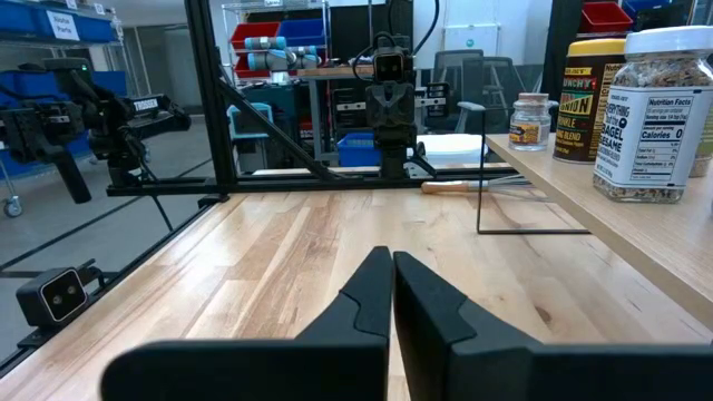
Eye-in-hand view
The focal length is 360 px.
Query: Let me know the depth of the surface at (101, 30).
A. 2.114 m
B. 3.919 m
C. 1.140 m
D. 7.264 m
Result: C
Query: How far does the surface at (549, 218) lie from the point of view of this shot?
A. 0.284 m
B. 1.176 m
C. 0.578 m
Result: C
Query: Could you tell me how far apart the surface at (284, 260) and the surface at (616, 251) really are?
A. 0.632 m
B. 1.675 m
C. 1.029 m
D. 0.388 m
Result: D
Query: As seen in the photo, which lies farther from the camera: the surface at (284, 260) or the surface at (354, 224)?
A. the surface at (284, 260)
B. the surface at (354, 224)
Result: B
Query: Looking at this photo, is the surface at (213, 270) farther from the camera than the surface at (266, 57)?
A. Yes
B. No
Result: B
Query: Quick one: depth of the surface at (616, 251)?
A. 0.133 m
B. 0.088 m
C. 0.202 m
Result: C
